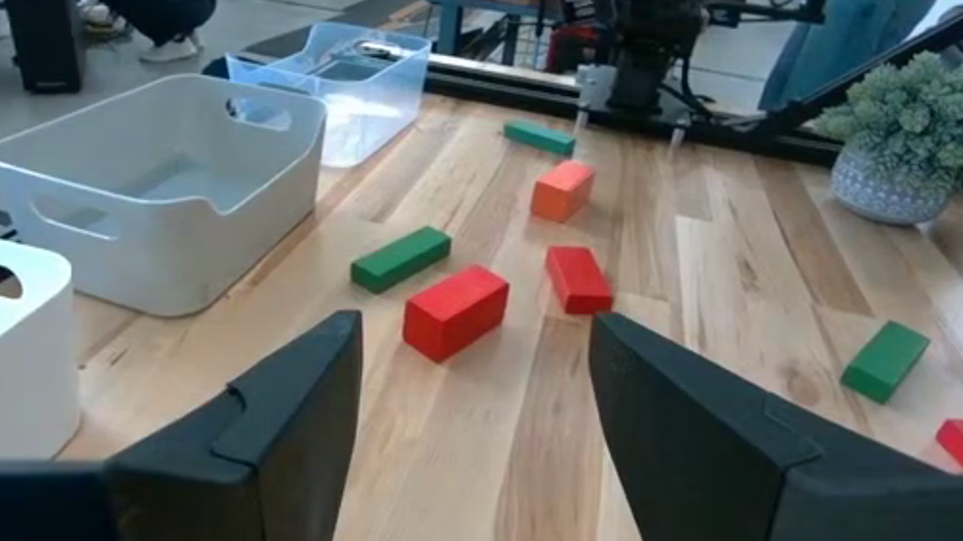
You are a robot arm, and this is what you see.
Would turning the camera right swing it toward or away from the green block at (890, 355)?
toward
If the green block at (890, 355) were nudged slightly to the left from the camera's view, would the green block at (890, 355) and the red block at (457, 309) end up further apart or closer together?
closer together
